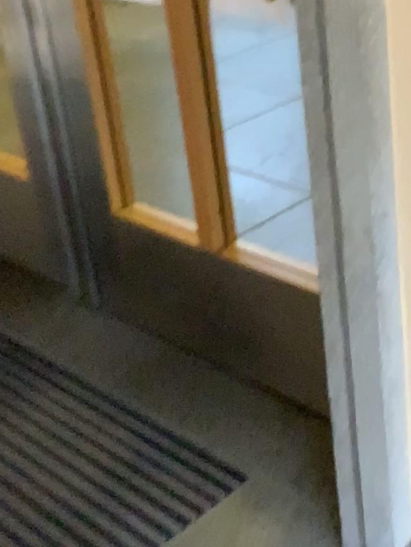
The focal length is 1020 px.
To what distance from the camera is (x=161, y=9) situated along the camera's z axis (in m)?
2.08

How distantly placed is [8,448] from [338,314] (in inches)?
38.3

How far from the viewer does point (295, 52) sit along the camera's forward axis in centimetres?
145

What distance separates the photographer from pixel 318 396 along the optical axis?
2197 mm

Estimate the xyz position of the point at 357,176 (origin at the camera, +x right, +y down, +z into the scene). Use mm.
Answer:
(223, -142, 1485)

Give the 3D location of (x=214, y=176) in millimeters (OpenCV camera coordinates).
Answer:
(18, -207, 2173)

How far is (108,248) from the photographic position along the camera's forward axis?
270 cm

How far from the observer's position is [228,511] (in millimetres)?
2027

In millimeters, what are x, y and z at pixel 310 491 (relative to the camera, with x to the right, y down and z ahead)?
(205, 424, 2044)

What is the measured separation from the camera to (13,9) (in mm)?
2404

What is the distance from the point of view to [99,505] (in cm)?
208

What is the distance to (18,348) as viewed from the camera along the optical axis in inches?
104

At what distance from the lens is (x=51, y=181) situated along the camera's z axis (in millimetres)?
2636
